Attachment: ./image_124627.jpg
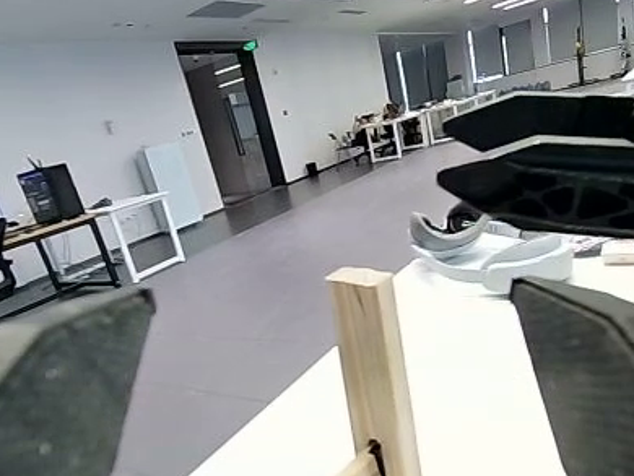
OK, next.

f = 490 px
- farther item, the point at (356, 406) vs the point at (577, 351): point at (356, 406)
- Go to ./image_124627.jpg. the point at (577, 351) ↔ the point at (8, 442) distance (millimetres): 78
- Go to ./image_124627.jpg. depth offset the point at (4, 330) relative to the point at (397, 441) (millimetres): -137
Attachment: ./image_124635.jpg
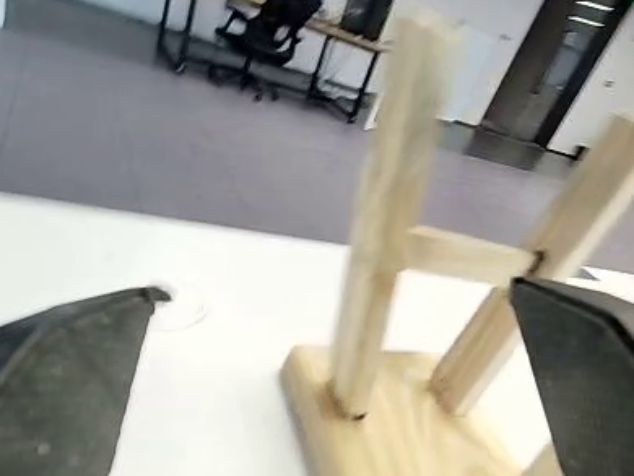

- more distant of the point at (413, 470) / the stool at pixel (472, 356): stool at pixel (472, 356)
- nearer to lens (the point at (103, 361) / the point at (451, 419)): point at (103, 361)
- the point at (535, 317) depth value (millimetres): 90
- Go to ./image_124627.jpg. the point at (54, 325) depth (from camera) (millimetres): 65
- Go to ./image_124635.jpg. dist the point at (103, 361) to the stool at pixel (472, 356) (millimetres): 290
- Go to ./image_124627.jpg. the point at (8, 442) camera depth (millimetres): 53
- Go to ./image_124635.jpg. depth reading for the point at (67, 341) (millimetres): 69
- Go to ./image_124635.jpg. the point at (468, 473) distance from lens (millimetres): 294
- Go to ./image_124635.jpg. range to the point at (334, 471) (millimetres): 262
